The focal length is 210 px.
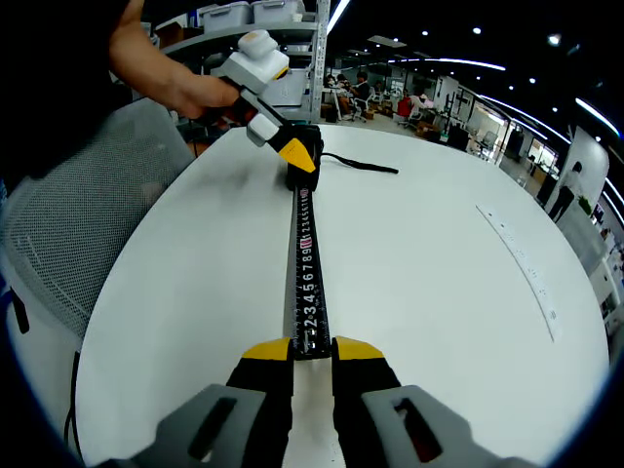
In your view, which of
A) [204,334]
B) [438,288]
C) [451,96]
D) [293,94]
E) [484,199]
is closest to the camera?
[204,334]

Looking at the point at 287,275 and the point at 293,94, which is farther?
the point at 293,94

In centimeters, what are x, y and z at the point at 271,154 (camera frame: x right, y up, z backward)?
(-9.0, 17.5, -38.5)

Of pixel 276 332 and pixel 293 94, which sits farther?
pixel 293 94

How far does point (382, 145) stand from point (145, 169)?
0.551 meters

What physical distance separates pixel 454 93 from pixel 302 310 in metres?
6.758

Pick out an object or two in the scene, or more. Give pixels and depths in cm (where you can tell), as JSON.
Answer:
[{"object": "grey mesh chair", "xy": [89, 215]}, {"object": "blade", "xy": [304, 264], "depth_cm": 17.1}, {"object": "case", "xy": [303, 178], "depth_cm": 26.7}]

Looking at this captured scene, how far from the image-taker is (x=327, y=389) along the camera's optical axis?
0.114m

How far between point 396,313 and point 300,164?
0.196m

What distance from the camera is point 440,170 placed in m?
0.424

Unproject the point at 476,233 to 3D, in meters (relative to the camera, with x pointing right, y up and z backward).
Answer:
(0.253, 0.012, -0.253)

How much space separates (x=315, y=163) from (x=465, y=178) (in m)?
0.429

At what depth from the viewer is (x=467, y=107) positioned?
360.3 cm

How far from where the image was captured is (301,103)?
1.086 metres

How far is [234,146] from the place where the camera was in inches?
16.72

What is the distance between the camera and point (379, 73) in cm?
419.6

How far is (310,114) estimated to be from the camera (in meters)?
0.952

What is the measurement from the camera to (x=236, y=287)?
16.9 cm
